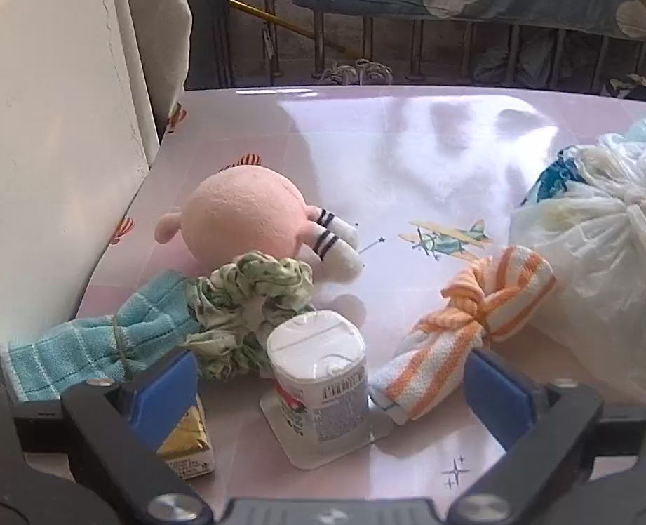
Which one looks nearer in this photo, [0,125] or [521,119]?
[0,125]

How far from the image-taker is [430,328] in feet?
0.981

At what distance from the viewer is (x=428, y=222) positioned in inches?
16.42

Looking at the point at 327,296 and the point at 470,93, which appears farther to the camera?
the point at 470,93

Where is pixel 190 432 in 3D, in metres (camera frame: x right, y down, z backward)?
(-0.068, 0.088, -0.256)

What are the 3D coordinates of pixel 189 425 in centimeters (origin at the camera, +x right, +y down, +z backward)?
(-7.0, 8.6, -25.9)

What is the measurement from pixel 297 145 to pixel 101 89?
0.651ft

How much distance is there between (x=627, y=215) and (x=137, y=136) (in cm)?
42.3

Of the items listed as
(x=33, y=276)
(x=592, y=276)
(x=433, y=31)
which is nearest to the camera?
(x=592, y=276)

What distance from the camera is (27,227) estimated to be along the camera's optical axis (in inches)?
12.14

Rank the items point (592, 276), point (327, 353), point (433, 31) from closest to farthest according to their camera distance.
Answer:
point (327, 353), point (592, 276), point (433, 31)

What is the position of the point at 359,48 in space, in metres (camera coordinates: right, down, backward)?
(0.113, -0.668, -1.542)

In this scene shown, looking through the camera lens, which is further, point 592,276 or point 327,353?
point 592,276

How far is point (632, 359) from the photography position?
0.264 m

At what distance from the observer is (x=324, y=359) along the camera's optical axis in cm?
24.9

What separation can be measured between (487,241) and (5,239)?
0.344m

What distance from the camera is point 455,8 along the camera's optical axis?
133.9 centimetres

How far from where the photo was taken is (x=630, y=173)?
0.313 meters

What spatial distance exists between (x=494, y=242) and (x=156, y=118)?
0.384 m

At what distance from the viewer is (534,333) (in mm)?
318

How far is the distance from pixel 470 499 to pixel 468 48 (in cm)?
163.4

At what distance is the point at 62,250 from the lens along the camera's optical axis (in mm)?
354

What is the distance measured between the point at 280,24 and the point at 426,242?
4.231 ft
